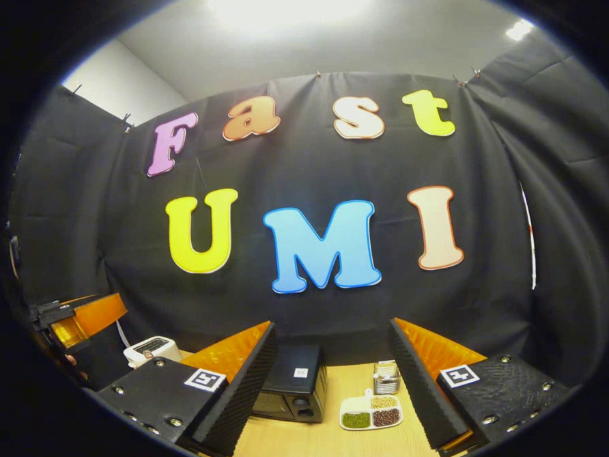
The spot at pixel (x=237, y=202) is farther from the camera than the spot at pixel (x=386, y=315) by 10 centimetres.
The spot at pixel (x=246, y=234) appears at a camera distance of 71 centimetres.
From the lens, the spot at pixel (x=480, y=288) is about 58 centimetres away.
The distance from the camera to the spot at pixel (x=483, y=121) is 62 centimetres.
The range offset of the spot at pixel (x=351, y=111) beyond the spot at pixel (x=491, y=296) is 19 centimetres.
